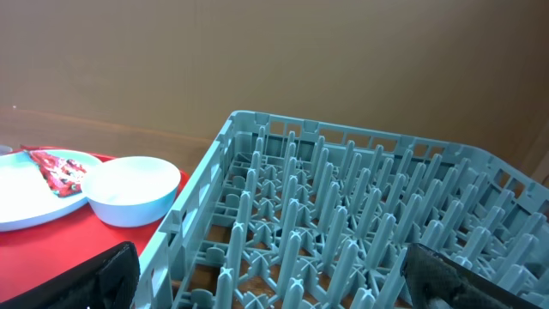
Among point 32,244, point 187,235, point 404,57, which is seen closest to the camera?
point 187,235

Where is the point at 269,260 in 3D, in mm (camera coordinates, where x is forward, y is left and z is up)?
(315, 3, -121)

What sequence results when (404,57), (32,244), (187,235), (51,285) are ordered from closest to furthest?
(51,285) → (187,235) → (32,244) → (404,57)

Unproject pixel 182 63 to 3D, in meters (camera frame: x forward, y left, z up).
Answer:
(0.581, 0.188, 0.189)

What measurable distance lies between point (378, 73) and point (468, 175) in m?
0.263

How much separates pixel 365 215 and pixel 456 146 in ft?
0.981

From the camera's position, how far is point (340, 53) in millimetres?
555

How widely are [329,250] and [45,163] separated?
1.392 ft

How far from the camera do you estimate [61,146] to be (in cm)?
51.6

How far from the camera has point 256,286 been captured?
0.965ft

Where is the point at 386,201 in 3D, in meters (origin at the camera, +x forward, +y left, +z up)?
(0.437, -0.180, -0.075)

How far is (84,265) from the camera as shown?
73mm

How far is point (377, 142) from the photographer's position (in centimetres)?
55.3

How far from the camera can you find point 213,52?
1.867 feet

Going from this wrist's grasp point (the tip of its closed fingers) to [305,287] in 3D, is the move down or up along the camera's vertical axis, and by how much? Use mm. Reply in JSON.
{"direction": "down", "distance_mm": 105}

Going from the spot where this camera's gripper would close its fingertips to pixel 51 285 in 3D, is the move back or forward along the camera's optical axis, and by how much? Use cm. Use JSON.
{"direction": "back", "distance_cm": 3.2}

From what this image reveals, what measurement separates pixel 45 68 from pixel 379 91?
726mm

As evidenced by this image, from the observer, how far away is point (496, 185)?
476mm

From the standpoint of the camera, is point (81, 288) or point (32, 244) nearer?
point (81, 288)

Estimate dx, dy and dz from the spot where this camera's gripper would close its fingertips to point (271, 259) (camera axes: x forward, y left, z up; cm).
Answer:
(22.4, 0.0, -8.7)

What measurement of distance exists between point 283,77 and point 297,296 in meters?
0.440

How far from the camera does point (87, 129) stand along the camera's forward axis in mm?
594

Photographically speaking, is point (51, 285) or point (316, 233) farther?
point (316, 233)

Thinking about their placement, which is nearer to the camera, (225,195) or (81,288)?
(81,288)

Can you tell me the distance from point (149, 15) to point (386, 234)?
0.573m

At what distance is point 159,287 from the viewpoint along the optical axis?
218 millimetres

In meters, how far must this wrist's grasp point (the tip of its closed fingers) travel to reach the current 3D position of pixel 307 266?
0.214
